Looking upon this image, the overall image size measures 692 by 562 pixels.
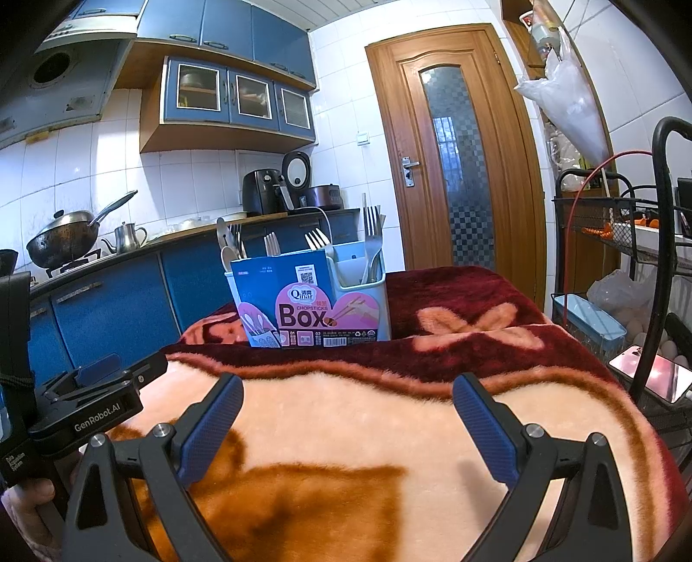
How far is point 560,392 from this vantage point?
0.144m

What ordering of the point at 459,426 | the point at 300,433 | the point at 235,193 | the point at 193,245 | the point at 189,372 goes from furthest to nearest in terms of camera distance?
the point at 235,193, the point at 193,245, the point at 189,372, the point at 300,433, the point at 459,426

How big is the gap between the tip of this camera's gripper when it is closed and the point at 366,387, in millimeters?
91

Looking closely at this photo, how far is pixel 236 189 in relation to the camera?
140.3cm

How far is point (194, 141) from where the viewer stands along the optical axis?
1.008 metres

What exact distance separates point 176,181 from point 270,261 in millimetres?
1263

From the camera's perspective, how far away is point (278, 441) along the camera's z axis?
163mm

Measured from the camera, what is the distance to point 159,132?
0.759 metres

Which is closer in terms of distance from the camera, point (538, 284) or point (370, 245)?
point (370, 245)

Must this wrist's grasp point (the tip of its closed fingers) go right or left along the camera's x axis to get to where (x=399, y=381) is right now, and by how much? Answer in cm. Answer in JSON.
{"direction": "right", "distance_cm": 4.3}

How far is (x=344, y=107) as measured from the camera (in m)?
1.402

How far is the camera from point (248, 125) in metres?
1.079

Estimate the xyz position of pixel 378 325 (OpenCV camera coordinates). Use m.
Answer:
(0.035, 0.028, 0.293)

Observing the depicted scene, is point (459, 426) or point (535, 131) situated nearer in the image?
point (459, 426)

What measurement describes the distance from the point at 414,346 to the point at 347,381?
8.4cm

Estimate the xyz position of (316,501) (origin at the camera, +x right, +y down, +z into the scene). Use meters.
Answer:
(-0.017, 0.109, 0.113)

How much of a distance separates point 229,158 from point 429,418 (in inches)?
65.97

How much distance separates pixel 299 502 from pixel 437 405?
0.116 meters

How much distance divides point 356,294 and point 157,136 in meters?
1.227

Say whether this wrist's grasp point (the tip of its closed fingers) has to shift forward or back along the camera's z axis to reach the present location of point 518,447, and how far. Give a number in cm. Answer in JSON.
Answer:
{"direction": "back", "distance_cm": 7.2}

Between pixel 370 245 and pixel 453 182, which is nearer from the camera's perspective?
pixel 370 245

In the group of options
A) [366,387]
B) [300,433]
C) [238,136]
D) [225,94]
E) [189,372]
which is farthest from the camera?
[238,136]

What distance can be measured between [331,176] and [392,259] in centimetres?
68.2

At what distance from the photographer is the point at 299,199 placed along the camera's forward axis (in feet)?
4.866

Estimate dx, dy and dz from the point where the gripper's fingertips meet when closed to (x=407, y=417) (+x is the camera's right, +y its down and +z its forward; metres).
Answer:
(0.041, 0.046, 0.041)

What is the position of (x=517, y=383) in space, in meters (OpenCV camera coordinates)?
(0.135, 0.066, 0.171)

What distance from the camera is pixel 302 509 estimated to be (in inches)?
4.25
